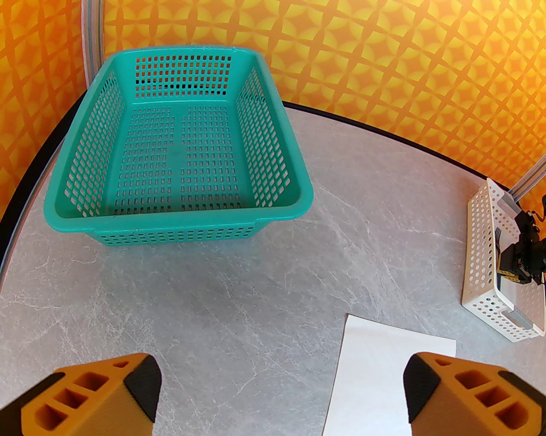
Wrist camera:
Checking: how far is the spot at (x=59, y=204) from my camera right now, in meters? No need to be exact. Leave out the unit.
0.20
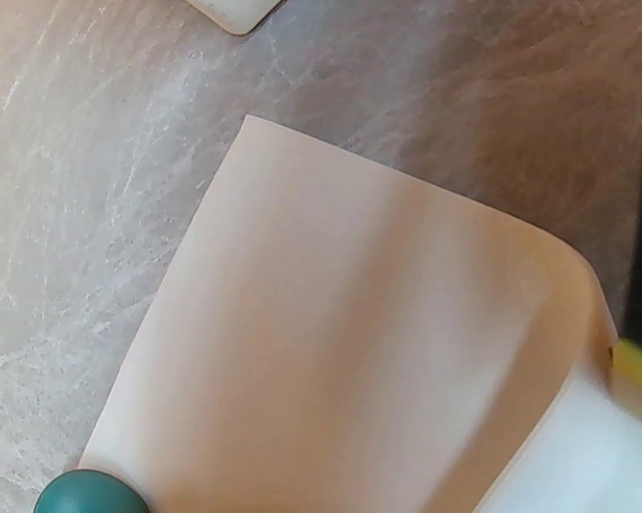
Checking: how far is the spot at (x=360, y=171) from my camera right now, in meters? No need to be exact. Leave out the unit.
0.15
